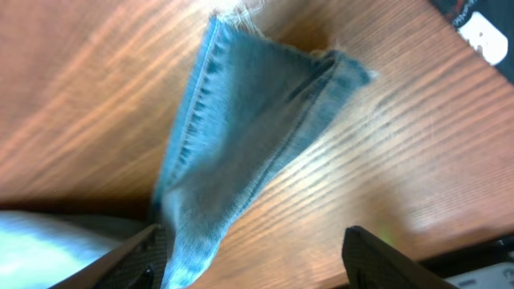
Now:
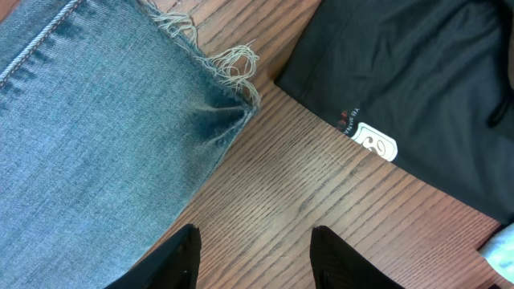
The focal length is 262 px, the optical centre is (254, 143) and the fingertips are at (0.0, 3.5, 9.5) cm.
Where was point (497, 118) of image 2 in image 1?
out of view
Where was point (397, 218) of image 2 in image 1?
[475, 130]
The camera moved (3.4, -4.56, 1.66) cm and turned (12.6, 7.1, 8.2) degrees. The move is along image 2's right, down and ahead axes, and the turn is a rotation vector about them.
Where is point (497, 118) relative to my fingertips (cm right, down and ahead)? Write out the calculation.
In image 1: out of view, so can't triangulate
Depth by eye: about 17.7 cm
Right of the camera: about 16.7 cm
Down from the camera: about -1.7 cm
From the fingertips = (right, down, depth) - fingertips = (16.7, -1.7, 17.7) - (0.0, 3.5, 9.5) = (16.7, -5.2, 8.2) cm
Is that point where the fingertips would close? no
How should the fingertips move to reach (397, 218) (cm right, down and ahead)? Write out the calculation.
In image 1: (475, 130)
Lens distortion: small
Corrected for the turn = (475, 130) rotated by (-12.6, -7.1, -8.2) degrees = (425, 160)
Parallax in y = 160 - 218 = -58 px
Pixels from centre = 160 - 143 = 17 px
Depth = (focal length * move down - pixels from centre * move ahead) / parallax = (262 * (-4.56) - 17 * 1.66) / (-58) = (-1194.72 - 28.22) / (-58) = -1222.94 / (-58) = 21.1 cm
Right of the camera: about 11.7 cm
Down from the camera: about 6.1 cm
From the fingertips = (right, down, depth) - fingertips = (11.7, 6.1, 21.1) - (0.0, 3.5, 9.5) = (11.7, 2.6, 11.6) cm
Is that point where the fingertips would close? no
